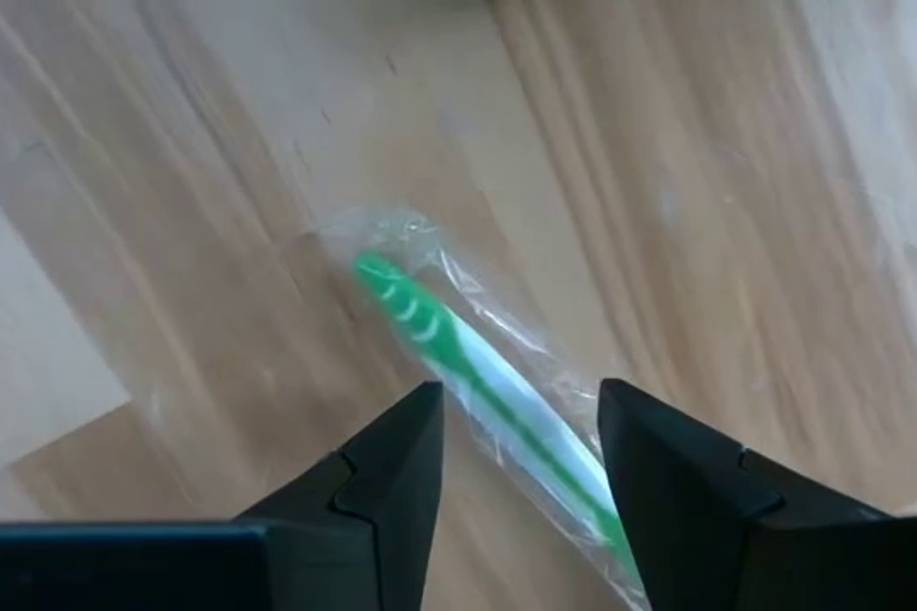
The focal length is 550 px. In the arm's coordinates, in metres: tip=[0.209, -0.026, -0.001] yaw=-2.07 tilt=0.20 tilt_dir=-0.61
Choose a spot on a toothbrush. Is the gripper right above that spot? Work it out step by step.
Toothbrush: pixel (498, 397)
Going straight down, the gripper lands at: (527, 385)
Offset right in the image: about -0.006 m
Offset up in the image: about -0.002 m
Image right, in the arm's axes = (cos(yaw), sin(yaw)) = (cos(-2.07), sin(-2.07)) = (-0.479, -0.878)
Image up, in the arm's axes = (-sin(yaw), cos(yaw)) = (0.878, -0.479)
Move = offset right * image right + offset up * image up = -0.006 * (-0.479, -0.878) + (-0.002) * (0.878, -0.479) = (0.001, 0.006) m
Goal = tip + move = (0.209, -0.026) + (0.001, 0.006) = (0.210, -0.020) m
Length of the move = sqrt(0.001^2 + 0.006^2) = 0.006 m
Lined up (within 0.02 m)? 0.006 < 0.02, so yes
